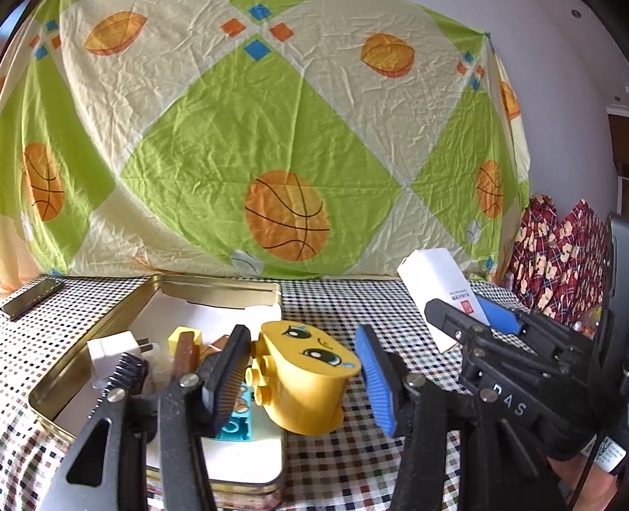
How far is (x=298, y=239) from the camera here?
45.4 centimetres

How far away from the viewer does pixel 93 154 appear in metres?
0.308

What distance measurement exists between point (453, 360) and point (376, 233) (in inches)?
11.30

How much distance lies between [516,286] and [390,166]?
609 mm

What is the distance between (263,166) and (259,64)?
193 mm

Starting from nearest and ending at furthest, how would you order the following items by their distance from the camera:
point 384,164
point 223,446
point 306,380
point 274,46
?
point 306,380 < point 223,446 < point 274,46 < point 384,164

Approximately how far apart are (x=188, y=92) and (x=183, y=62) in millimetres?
66

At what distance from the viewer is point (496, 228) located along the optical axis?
588 mm

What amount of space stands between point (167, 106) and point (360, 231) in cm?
42.0

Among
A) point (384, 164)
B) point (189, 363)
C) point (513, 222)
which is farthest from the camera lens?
point (513, 222)

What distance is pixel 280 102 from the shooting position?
14.87 inches

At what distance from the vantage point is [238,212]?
0.411 m

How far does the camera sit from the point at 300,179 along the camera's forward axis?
42.6 cm

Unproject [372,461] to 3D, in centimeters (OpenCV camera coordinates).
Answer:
(4.8, 15.8, 14.8)

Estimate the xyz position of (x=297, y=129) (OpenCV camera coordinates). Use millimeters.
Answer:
(-26, -215, 400)

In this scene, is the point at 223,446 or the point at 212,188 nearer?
the point at 223,446

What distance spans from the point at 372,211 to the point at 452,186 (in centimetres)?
22.8

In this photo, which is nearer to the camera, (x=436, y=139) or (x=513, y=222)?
(x=436, y=139)

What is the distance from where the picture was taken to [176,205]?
0.384 meters

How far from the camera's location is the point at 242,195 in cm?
40.6

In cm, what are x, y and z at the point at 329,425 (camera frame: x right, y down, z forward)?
(0.7, 7.3, 9.4)

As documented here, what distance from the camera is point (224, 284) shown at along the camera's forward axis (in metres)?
0.346

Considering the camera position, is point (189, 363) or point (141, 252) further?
point (141, 252)
